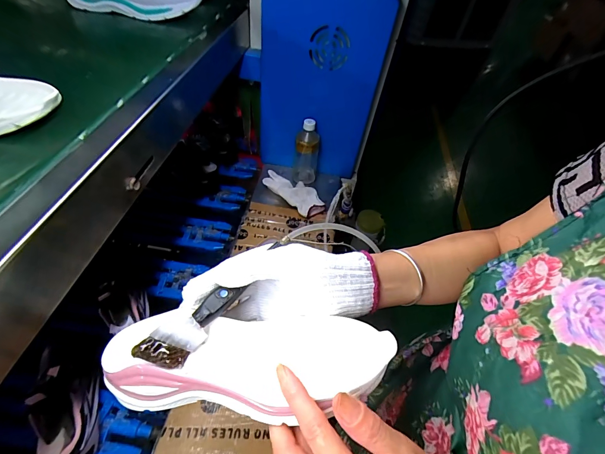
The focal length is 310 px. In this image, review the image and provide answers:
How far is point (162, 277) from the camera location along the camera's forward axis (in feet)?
2.229

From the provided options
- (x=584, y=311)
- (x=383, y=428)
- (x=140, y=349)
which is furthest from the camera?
(x=140, y=349)

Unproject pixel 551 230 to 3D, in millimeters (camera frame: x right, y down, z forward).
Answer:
(172, 2, 214)

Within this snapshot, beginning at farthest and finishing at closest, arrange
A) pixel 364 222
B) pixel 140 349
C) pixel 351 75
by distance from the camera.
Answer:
1. pixel 364 222
2. pixel 351 75
3. pixel 140 349

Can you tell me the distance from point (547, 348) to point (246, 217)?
67.7 centimetres

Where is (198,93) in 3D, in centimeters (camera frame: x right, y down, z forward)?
(-27.4, -35.1, 81.9)

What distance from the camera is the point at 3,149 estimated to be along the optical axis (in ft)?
1.069

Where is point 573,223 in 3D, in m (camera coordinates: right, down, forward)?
(0.178, -0.002, 0.204)

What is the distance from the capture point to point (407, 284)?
314 millimetres

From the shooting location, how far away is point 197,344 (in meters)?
0.263

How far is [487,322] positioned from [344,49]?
1.978 feet

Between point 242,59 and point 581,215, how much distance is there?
69.9 cm

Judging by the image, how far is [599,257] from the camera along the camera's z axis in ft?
0.562

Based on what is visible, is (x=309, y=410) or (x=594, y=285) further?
(x=309, y=410)

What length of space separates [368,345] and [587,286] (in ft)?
0.501

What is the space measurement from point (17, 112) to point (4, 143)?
3.9 cm

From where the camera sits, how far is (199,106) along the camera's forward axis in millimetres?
886

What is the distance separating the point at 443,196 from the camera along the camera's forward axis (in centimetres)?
207.3

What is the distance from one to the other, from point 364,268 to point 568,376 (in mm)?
158

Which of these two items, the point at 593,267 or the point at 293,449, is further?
the point at 293,449

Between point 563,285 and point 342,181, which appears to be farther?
point 342,181

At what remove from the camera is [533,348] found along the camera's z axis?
0.590 ft

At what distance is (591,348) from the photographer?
6.12 inches
